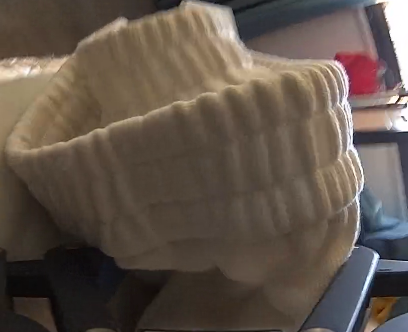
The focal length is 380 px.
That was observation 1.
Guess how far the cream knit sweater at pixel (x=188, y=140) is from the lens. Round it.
9 cm

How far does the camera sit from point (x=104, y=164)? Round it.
9 cm

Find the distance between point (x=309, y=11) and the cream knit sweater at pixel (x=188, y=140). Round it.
156 cm

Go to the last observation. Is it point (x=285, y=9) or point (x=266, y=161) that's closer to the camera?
Point (x=266, y=161)

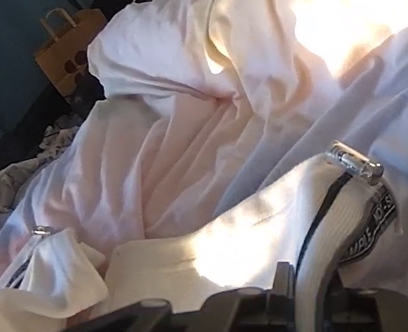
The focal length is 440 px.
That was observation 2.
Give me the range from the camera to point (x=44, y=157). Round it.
125 cm

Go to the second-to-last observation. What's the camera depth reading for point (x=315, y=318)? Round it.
7 cm

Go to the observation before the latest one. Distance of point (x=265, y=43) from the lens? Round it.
161 cm

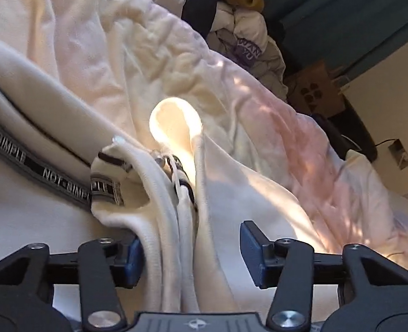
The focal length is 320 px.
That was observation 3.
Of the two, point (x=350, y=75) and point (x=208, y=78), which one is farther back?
Point (x=350, y=75)

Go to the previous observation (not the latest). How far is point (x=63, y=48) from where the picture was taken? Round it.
152 cm

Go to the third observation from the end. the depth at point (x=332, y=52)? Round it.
151 cm

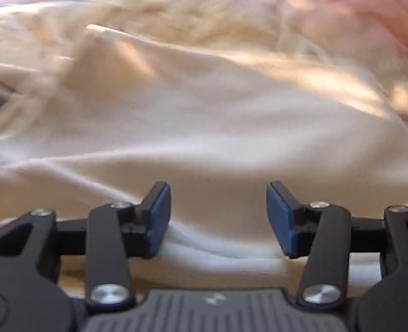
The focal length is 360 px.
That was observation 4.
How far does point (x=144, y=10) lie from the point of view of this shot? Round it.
52 cm

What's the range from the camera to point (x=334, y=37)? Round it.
41 cm

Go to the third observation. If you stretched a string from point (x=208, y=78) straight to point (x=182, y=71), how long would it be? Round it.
5 cm

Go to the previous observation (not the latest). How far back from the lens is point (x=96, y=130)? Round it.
18 cm

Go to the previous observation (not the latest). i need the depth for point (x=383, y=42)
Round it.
182 cm

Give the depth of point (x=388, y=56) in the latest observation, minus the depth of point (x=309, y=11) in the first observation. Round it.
-106 cm

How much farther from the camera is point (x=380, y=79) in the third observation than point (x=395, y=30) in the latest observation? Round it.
148 cm

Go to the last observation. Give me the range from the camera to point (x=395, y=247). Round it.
7 cm

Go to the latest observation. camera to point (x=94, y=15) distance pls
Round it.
51 cm

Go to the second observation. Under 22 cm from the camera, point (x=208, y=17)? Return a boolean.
False

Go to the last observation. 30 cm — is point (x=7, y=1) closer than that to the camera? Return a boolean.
False

